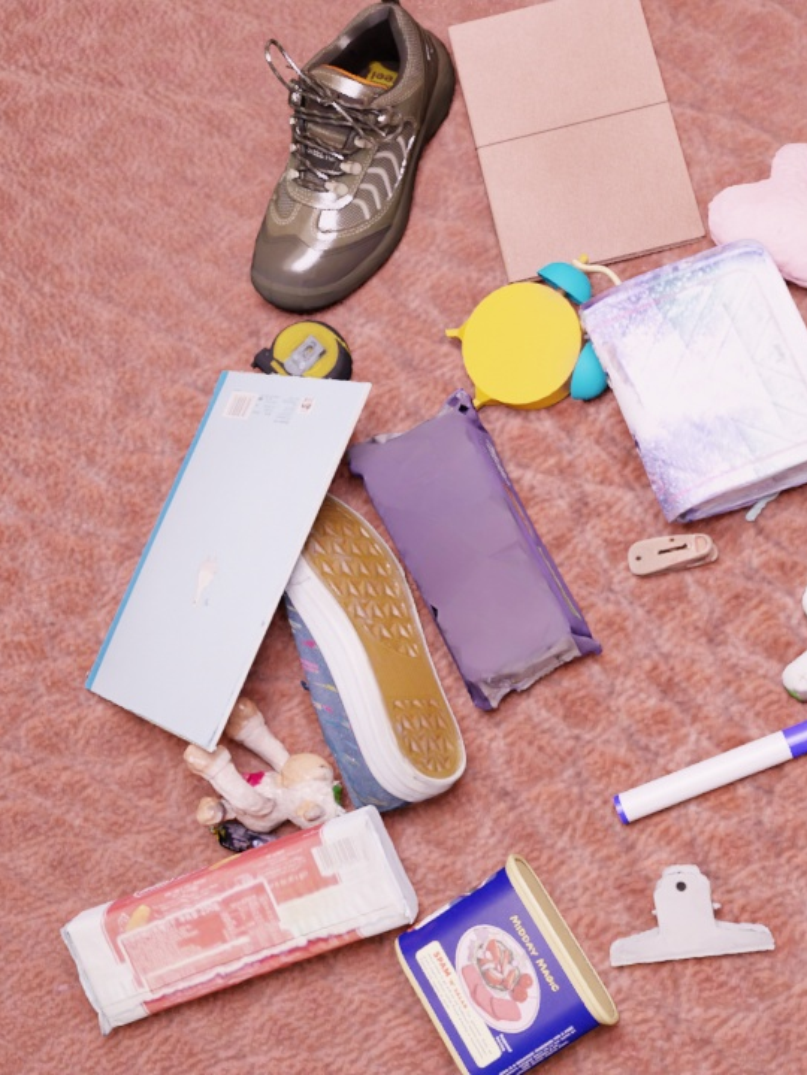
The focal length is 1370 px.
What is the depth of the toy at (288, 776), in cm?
89.3
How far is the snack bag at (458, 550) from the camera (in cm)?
91.2
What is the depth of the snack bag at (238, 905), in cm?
87.8
